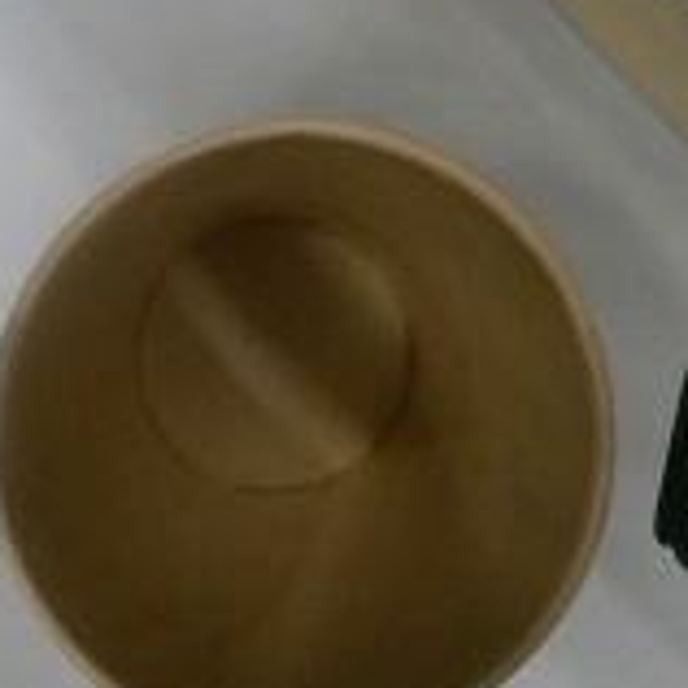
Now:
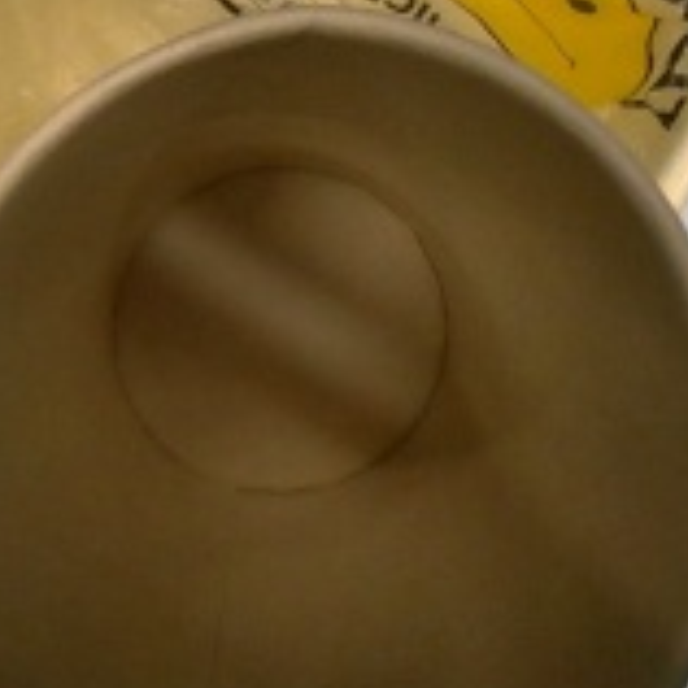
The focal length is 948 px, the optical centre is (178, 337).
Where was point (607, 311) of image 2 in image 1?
on the gripper
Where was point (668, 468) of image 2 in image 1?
on the gripper
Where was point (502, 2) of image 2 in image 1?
out of view
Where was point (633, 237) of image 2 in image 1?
on the gripper
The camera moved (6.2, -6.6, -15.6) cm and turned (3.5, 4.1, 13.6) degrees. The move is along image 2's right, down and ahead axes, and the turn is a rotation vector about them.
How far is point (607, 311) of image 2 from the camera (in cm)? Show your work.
In image 1: it moves with the camera, so can't triangulate
Depth by eye ≈ 8.7 cm
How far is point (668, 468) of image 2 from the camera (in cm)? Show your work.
In image 1: it moves with the camera, so can't triangulate
Depth by eye ≈ 8.2 cm
